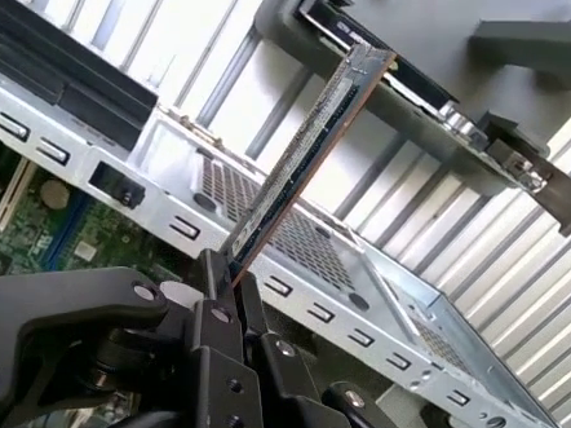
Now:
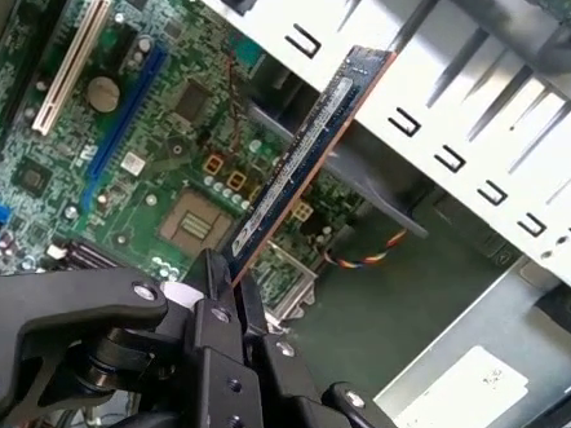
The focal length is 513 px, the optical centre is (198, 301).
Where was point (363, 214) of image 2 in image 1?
hidden
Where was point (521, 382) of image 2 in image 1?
out of view
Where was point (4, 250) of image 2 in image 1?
out of view
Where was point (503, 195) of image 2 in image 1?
[370, 340]
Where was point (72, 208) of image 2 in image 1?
hidden
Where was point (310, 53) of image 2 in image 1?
[191, 237]
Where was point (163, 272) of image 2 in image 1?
hidden
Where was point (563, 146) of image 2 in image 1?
[482, 233]
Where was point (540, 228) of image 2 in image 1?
[406, 364]
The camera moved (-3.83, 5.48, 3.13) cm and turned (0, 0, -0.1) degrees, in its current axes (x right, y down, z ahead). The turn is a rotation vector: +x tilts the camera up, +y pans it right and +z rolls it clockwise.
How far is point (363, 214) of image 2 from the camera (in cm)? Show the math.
Match in image 1: hidden, so can't triangulate
Depth ≈ 35.3 cm
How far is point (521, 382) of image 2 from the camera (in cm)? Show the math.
Match in image 1: out of view, so can't triangulate
Depth ≈ 24.5 cm
